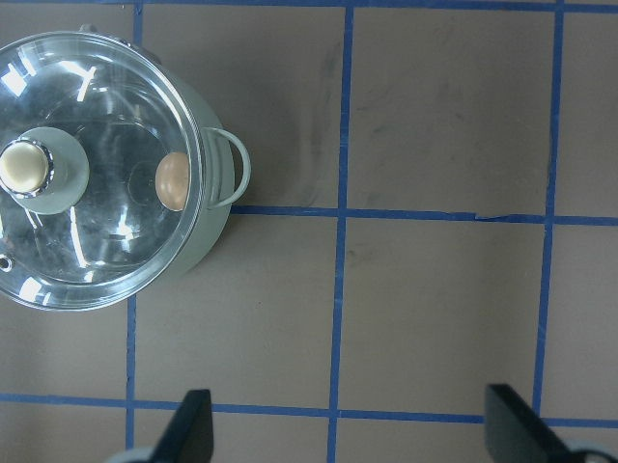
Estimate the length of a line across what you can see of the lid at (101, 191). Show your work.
True size ≈ 23.4 cm
Edges: (101, 36), (101, 306)
Size in the image = 306 - 36 = 270 px
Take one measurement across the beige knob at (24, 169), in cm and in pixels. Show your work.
True size ≈ 3.7 cm
Edges: (24, 141), (24, 193)
Size in the image = 193 - 141 = 52 px
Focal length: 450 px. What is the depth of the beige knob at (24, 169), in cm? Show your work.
Depth = focal length * true size / size in the image = 450 * 3.7 / 52 = 32.0 cm
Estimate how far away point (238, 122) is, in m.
0.51
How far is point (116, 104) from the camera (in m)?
0.45
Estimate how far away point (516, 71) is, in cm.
50.0
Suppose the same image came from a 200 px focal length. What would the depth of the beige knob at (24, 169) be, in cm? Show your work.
Depth = focal length * true size / size in the image = 200 * 3.7 / 52 = 14.2 cm
